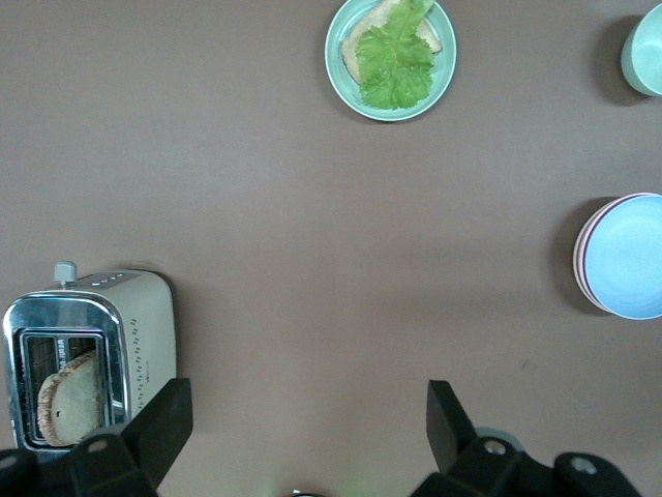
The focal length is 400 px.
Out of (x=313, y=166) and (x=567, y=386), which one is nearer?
(x=313, y=166)

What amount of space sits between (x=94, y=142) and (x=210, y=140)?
18.7 cm

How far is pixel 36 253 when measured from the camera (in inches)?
26.00

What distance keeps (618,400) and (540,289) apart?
250mm

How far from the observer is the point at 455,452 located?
0.376 ft

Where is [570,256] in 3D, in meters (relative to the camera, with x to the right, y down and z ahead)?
(0.396, 0.005, 0.668)

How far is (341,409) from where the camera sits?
0.70m

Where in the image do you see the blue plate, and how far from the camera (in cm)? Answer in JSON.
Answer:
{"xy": [628, 257], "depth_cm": 64.8}

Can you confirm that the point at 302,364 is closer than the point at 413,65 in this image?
No

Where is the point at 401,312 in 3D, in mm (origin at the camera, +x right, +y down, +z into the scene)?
(114, 100, 676)

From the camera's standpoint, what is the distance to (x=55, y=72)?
626 millimetres

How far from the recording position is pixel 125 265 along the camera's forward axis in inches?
26.16

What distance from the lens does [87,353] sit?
517mm

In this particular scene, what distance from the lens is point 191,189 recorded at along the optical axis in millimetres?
650

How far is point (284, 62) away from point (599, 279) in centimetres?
61.3

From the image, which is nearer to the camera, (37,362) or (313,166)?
(37,362)

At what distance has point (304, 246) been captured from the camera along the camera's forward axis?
662 mm

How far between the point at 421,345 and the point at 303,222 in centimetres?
28.9
